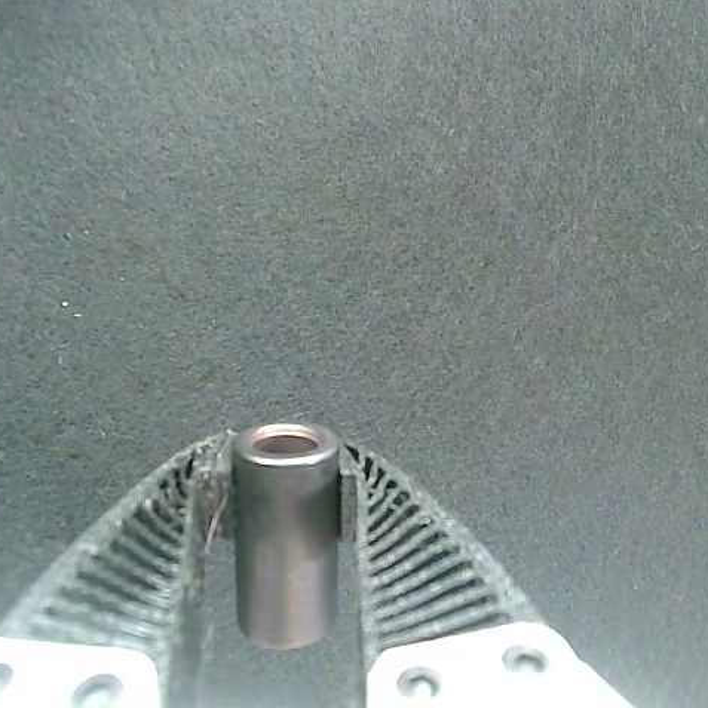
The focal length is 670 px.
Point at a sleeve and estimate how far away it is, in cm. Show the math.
Location: (285, 558)
Edges: (284, 423), (284, 649)
Size in the image = 649 - 423 = 226 px
True size: about 4.2 cm
Depth = focal length * true size / size in the image = 670 * 4.2 / 226 = 12.5 cm
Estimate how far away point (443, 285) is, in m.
0.219
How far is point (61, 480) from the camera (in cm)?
16.3
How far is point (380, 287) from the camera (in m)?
0.209
